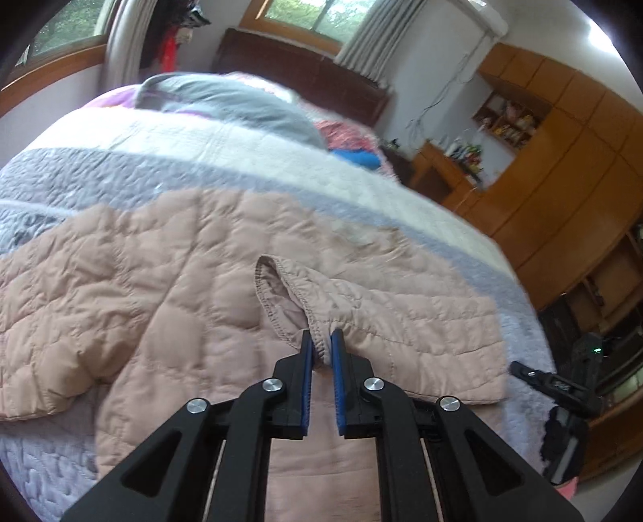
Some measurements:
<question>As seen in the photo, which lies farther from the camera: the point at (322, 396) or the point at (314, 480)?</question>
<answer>the point at (322, 396)</answer>
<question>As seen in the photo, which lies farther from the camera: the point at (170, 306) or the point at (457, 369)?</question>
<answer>the point at (457, 369)</answer>
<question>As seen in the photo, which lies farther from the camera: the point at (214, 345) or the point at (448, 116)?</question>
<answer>the point at (448, 116)</answer>
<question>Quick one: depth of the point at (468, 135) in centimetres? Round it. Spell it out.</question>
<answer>two hundred thirty-four centimetres</answer>
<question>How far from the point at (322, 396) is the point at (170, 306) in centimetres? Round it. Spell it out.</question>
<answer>fourteen centimetres</answer>
